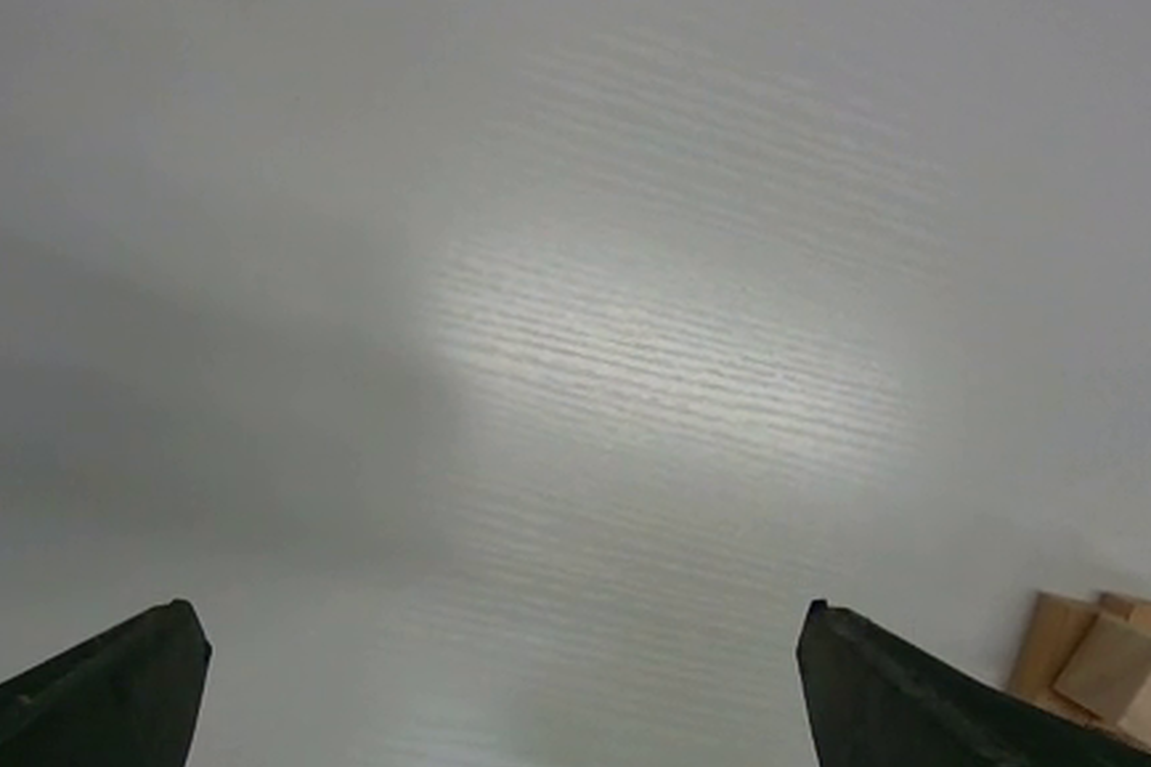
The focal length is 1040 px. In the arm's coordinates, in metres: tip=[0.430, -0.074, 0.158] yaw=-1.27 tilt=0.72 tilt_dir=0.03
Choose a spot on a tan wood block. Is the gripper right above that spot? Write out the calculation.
Tan wood block: at (1144, 614)
Going straight down, the gripper lands at: (391, 469)
Offset right in the picture ≈ 0.250 m
Offset up in the picture ≈ -0.058 m
Picture right, in the arm's axes = (cos(yaw), sin(yaw)) = (cos(-1.27), sin(-1.27)) = (0.296, -0.955)
Picture up, in the arm's axes = (-sin(yaw), cos(yaw)) = (0.955, 0.296)
Move = offset right × picture right + offset up × picture up = 0.250 × (0.296, -0.955) + (-0.058) × (0.955, 0.296) = (0.019, -0.256) m
Goal = tip + move = (0.430, -0.074) + (0.019, -0.256) = (0.449, -0.330) m
Distance to move = √(0.019² + (-0.256)²) = 0.257 m
Lined up (within 0.02 m)? 0.257 ≥ 0.02, so no
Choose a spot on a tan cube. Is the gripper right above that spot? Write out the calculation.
Tan cube: at (1125, 675)
Going straight down, the gripper lands at: (391, 469)
Offset right in the picture ≈ 0.223 m
Offset up in the picture ≈ -0.069 m
Picture right, in the arm's axes = (cos(yaw), sin(yaw)) = (cos(-1.27), sin(-1.27)) = (0.296, -0.955)
Picture up, in the arm's axes = (-sin(yaw), cos(yaw)) = (0.955, 0.296)
Move = offset right × picture right + offset up × picture up = 0.223 × (0.296, -0.955) + (-0.069) × (0.955, 0.296) = (0.000, -0.233) m
Goal = tip + move = (0.430, -0.074) + (0.000, -0.233) = (0.430, -0.307) m
Distance to move = √(0.000² + (-0.233)²) = 0.233 m
Lined up (within 0.02 m)? 0.233 ≥ 0.02, so no
